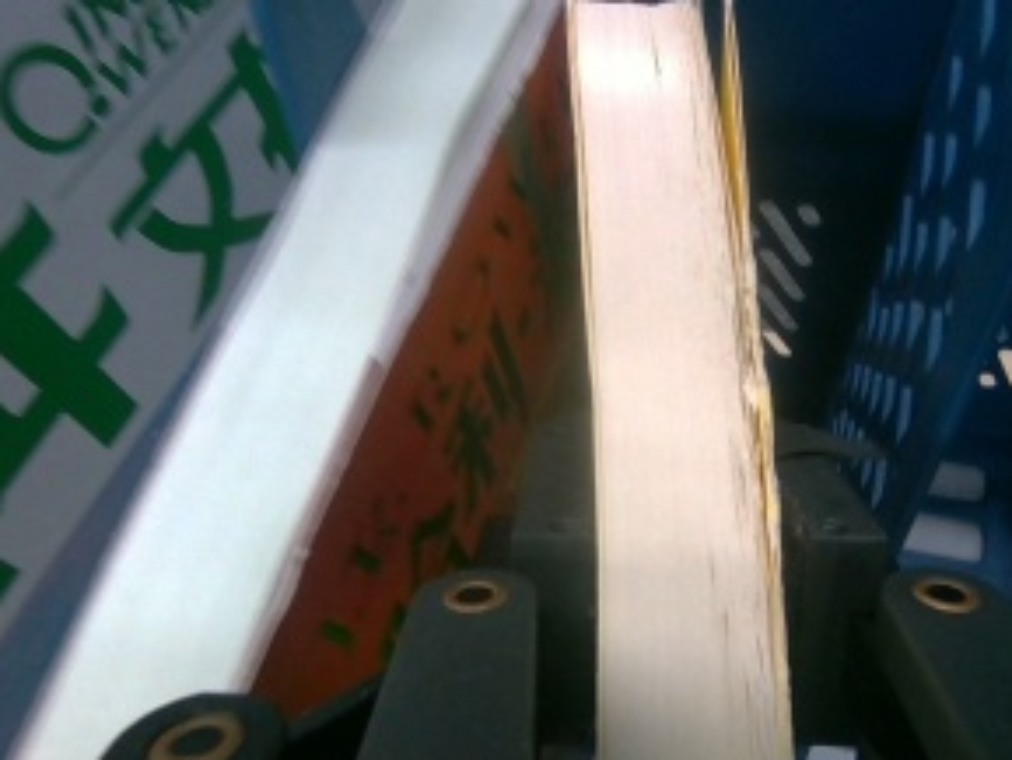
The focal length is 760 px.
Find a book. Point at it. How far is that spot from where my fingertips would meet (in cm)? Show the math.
Where the fingertips would meet: pixel (654, 465), depth: about 11.2 cm
Book: pixel (323, 488), depth: about 7.4 cm
Forward = object depth - fingertip depth = 7.4 - 11.2 = -3.8 cm
Right of the fingertips: about -3.5 cm
Down from the fingertips: about 0.0 cm
Distance = sqrt(forward^2 + right^2 + down^2) = sqrt((-3.8)^2 + (-3.5)^2 + 0.0^2) = 5.2 cm
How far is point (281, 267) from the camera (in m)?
0.084
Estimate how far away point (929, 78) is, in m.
0.161
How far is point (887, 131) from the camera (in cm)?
17.7
